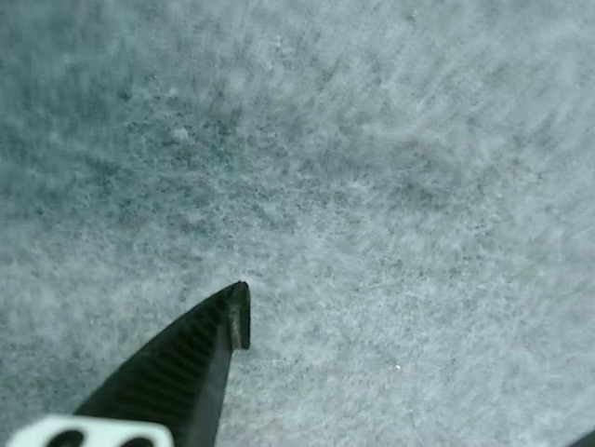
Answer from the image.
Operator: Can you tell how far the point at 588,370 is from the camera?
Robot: Close to 17.1 centimetres.
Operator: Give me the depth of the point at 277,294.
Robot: The camera is 15.4 centimetres from the point at 277,294.
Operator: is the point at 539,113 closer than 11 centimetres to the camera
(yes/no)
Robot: no
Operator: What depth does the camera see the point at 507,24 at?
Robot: Looks like 14.5 centimetres.
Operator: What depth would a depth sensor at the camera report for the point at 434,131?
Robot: Roughly 14.9 centimetres from the viewpoint.
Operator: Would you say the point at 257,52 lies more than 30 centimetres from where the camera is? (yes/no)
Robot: no
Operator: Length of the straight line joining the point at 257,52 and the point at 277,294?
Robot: Best guess: 8.4 centimetres.
